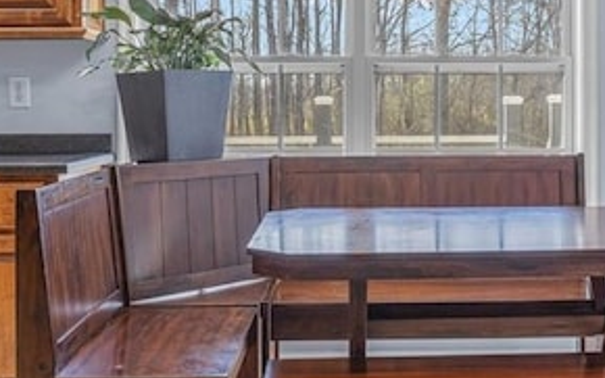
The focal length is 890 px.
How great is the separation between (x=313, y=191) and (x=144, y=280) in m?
0.74

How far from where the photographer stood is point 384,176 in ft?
10.8

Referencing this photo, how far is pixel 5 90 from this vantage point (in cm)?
373

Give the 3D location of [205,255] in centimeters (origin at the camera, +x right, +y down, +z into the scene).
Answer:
(-32, 22, 305)

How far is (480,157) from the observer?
330cm

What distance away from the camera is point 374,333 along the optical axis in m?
2.54

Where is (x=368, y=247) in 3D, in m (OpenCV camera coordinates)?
(0.15, 0.13, 1.99)

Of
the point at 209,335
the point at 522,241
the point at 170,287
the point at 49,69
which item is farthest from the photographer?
the point at 49,69

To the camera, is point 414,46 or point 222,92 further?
point 414,46

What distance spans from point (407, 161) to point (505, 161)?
14.4 inches

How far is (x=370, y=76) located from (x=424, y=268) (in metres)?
1.93

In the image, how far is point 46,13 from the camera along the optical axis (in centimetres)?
337

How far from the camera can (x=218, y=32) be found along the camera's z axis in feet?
11.3

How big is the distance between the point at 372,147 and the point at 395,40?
467 mm

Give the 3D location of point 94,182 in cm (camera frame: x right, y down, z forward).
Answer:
(-59, -2, 262)

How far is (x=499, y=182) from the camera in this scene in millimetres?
3258

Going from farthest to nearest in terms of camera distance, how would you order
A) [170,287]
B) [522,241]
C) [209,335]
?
[170,287] > [209,335] > [522,241]

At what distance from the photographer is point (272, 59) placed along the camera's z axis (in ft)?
12.3

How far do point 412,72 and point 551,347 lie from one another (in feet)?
4.26

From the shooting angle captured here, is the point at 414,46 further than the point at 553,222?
Yes

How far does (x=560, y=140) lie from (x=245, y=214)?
1.47 metres

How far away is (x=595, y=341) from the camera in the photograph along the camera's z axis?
304 centimetres
